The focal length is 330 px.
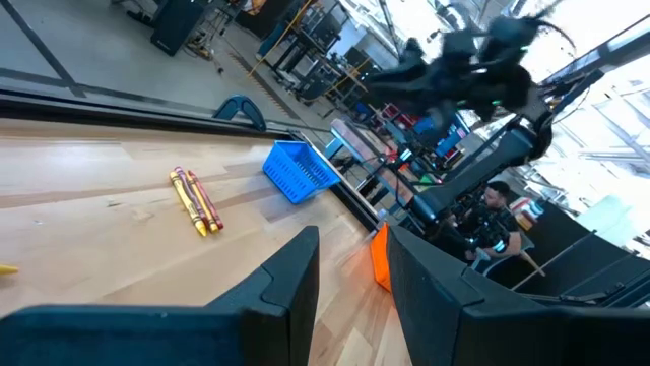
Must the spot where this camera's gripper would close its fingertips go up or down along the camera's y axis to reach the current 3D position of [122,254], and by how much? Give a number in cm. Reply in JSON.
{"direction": "down", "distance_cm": 3.7}

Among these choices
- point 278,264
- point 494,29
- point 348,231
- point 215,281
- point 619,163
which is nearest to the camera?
point 278,264

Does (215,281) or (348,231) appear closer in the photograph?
(215,281)

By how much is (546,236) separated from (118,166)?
4462mm

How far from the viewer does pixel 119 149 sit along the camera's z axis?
1.154 feet

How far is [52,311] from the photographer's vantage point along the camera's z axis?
0.03 metres

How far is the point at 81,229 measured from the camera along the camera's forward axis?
25.4 centimetres

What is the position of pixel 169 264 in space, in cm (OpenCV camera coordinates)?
(-14.0, 7.0, 29.0)

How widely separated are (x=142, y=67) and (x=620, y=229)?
538.9 cm

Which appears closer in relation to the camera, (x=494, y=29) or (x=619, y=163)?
(x=494, y=29)

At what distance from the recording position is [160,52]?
3.07 m

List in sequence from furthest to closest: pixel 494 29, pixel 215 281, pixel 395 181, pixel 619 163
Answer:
pixel 619 163 > pixel 395 181 > pixel 494 29 > pixel 215 281

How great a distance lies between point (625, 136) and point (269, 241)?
4.89m

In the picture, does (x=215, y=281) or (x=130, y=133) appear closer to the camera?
(x=215, y=281)

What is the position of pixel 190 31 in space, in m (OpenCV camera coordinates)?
(-1.317, -1.490, 3.142)

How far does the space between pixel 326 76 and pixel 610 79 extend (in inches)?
136.54

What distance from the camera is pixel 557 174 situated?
4181 mm

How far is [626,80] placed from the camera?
11.022 ft

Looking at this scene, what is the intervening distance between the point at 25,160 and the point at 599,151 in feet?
16.85

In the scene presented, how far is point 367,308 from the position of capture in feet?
1.60

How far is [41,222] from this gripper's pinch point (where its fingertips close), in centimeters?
25.1

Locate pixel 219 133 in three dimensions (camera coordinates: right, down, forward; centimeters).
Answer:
(-18.4, -8.9, 56.2)

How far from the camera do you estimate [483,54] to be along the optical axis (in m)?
0.46

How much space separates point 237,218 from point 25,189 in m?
0.21

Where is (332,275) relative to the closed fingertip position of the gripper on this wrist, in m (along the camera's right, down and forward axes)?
(-0.002, 0.113, 0.380)

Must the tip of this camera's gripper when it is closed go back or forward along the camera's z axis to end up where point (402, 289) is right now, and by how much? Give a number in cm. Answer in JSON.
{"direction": "back", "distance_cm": 2.2}

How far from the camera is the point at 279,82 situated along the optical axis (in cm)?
535.2
